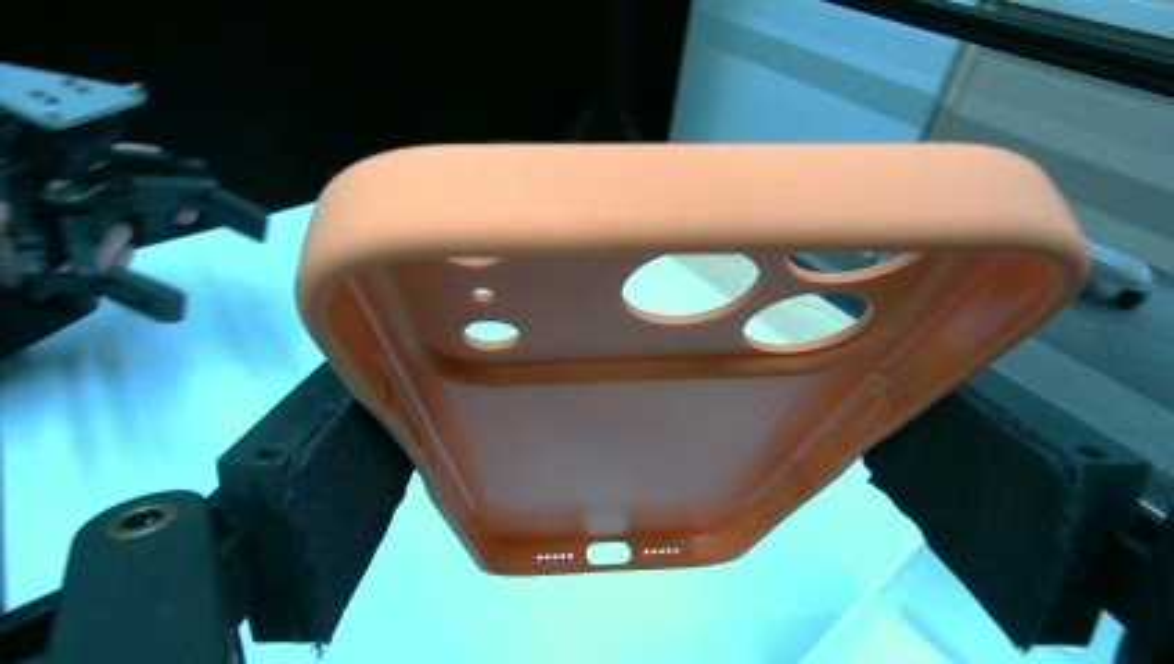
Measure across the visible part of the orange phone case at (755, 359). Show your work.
Physical size ≈ 7.0 cm
Edge pixels: (330, 359), (992, 359)
Size in the image = 992 - 330 = 662 px
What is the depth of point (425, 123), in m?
1.338
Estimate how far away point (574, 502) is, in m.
0.142
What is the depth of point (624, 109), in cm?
162.8
